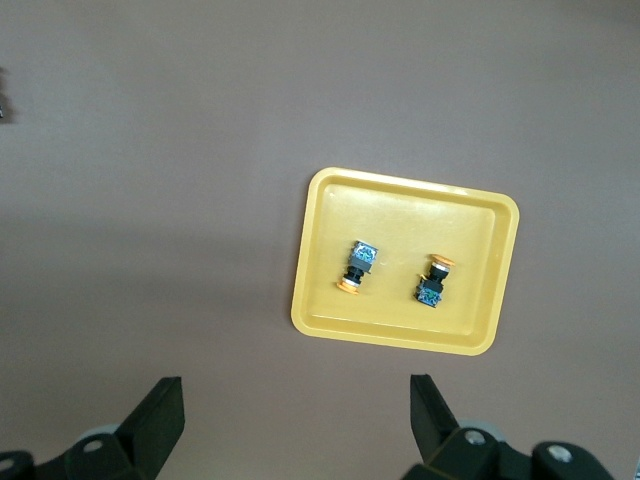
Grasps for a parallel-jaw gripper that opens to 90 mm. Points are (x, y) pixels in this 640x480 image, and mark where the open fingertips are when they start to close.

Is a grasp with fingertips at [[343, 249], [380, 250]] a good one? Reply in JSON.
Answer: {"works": true}

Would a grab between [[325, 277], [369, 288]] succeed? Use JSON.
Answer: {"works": true}

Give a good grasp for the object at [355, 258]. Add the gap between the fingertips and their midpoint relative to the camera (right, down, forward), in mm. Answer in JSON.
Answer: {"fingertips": [[340, 259], [371, 272]], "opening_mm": 55, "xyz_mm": [54, 39, 618]}

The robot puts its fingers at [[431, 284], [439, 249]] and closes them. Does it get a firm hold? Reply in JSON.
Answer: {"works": false, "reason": "finger_hits_object"}

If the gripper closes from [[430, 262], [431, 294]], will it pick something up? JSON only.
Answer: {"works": false, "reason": "too_narrow"}

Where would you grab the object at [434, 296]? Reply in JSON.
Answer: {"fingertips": [[416, 273], [445, 283]]}

